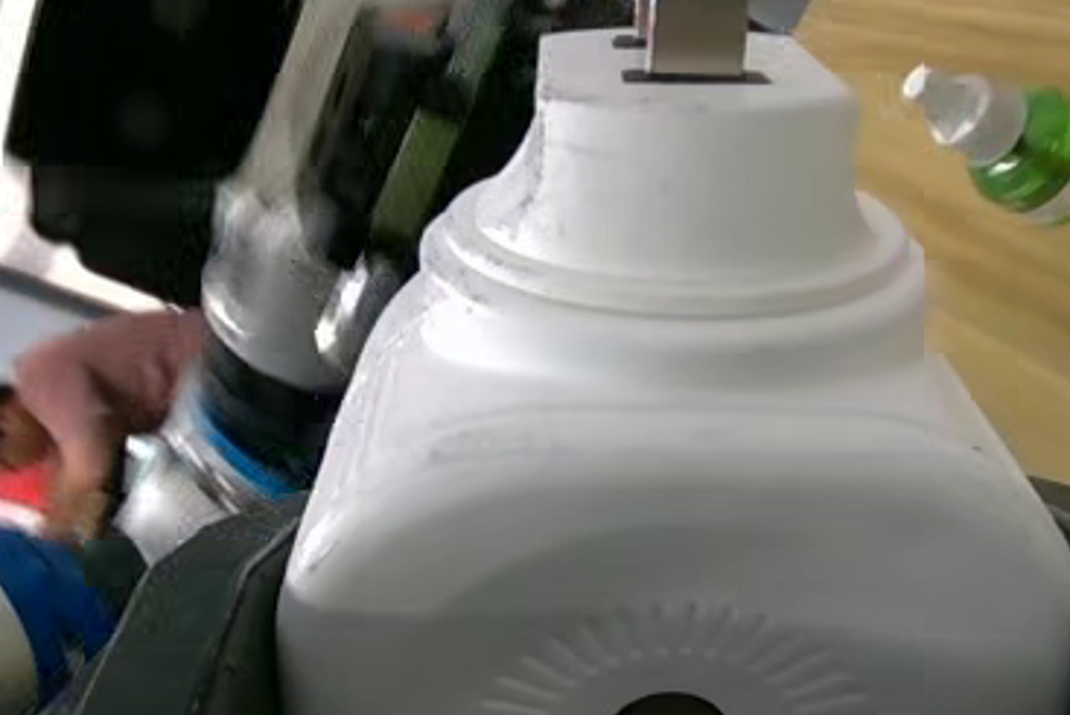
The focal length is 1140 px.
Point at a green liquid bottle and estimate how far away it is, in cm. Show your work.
Position in the image: (1039, 153)
Edge pixels: (976, 185), (1033, 90)
Span in pixels = sqrt((1033 - 976)**2 + (185 - 90)**2) = 111 px
Real span ~ 3.7 cm
Depth = focal length * real span / span in pixels = 1140 * 3.7 / 111 = 38.0 cm
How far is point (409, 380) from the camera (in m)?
0.082
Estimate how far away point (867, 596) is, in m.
0.073
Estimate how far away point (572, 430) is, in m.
0.071
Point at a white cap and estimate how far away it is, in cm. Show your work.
Position in the image: (975, 115)
Edge pixels: (905, 98), (1022, 134)
Span in pixels = sqrt((1022 - 905)**2 + (134 - 98)**2) = 122 px
Real span ~ 4.2 cm
Depth = focal length * real span / span in pixels = 1140 * 4.2 / 122 = 39.2 cm
